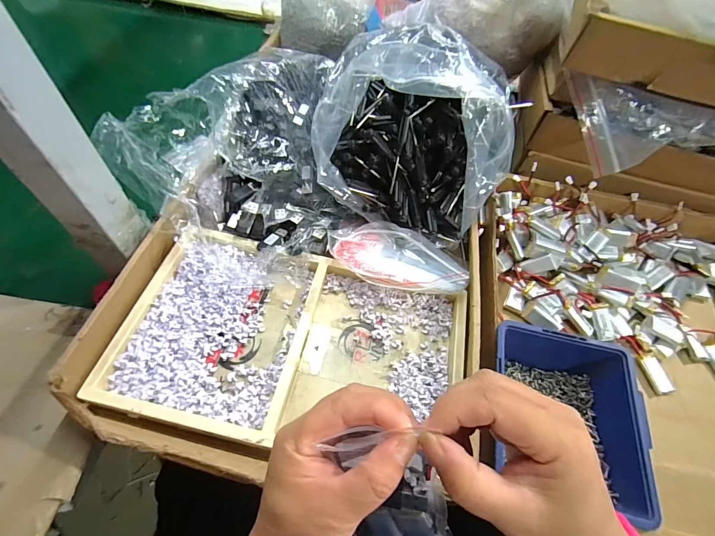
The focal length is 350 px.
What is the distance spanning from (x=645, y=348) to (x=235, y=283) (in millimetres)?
455

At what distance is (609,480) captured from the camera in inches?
11.45

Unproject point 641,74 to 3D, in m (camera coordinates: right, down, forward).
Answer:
(0.300, -0.204, 0.369)

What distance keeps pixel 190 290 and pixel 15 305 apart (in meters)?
0.178

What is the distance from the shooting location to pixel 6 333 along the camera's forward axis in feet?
1.132

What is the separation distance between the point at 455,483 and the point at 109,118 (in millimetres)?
389

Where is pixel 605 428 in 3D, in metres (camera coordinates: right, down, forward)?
(0.220, 0.143, 0.309)

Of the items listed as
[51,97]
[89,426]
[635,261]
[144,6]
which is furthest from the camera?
[144,6]

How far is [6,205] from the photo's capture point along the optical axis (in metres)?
0.457

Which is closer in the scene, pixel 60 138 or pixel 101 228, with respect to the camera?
pixel 60 138

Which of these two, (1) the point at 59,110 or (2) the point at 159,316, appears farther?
(2) the point at 159,316

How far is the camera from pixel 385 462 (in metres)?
0.169

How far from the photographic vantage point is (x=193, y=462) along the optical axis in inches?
10.67

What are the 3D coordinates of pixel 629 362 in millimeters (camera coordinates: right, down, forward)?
(243, 85, 312)

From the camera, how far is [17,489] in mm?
281

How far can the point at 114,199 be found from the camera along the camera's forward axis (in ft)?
1.024

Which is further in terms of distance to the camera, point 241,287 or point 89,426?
point 241,287

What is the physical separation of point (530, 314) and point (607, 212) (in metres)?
0.200

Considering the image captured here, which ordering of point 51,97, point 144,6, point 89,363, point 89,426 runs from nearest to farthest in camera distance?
point 51,97
point 89,426
point 89,363
point 144,6

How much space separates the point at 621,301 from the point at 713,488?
0.608 ft

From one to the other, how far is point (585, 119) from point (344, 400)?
0.412m

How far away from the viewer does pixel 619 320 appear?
1.283 ft

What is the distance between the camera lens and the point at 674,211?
0.443 m
